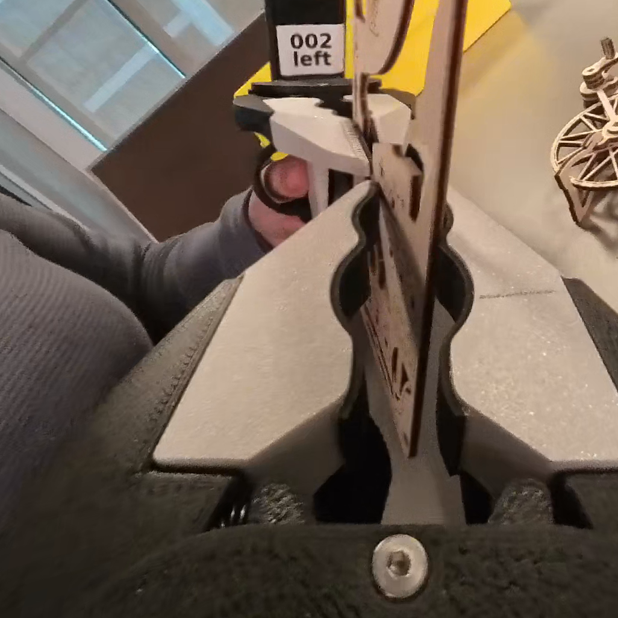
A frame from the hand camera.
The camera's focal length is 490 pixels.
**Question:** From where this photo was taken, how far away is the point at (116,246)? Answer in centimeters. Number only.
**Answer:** 43.4

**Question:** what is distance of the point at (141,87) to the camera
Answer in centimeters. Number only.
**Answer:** 302.2

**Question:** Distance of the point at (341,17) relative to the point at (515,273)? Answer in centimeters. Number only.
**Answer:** 22.9

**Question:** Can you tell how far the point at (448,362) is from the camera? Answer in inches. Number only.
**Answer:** 3.0

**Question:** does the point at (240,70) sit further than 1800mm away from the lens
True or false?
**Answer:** True

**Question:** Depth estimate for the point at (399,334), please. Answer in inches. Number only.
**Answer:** 5.3

